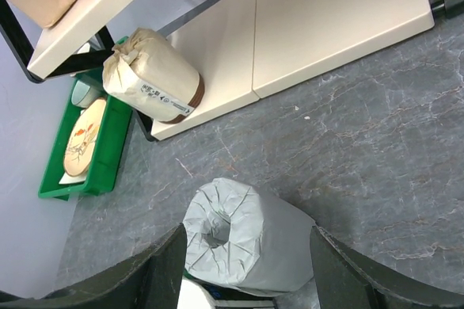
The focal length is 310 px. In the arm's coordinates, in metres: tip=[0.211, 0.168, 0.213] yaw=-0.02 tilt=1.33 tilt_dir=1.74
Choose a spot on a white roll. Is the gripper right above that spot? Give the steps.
White roll: at (249, 237)
Where the gripper would land: (374, 276)
Gap right in the picture ≈ -0.066 m
Gap up in the picture ≈ 0.026 m
Picture right, in the arm's axes = (cos(yaw), sin(yaw)) = (cos(-0.02), sin(-0.02)) = (1.000, -0.020)
Picture up, in the arm's axes = (-sin(yaw), cos(yaw)) = (0.020, 1.000)
Move = gap right * picture right + gap up * picture up = -0.066 * (1.000, -0.020) + 0.026 * (0.020, 1.000) = (-0.065, 0.027) m
New position = tip + move = (0.211, 0.168) + (-0.065, 0.027) = (0.146, 0.195) m
Distance to move = sqrt((-0.065)^2 + 0.027^2) = 0.070 m
Lined up (within 0.02 m)? 0.070 >= 0.02, so no
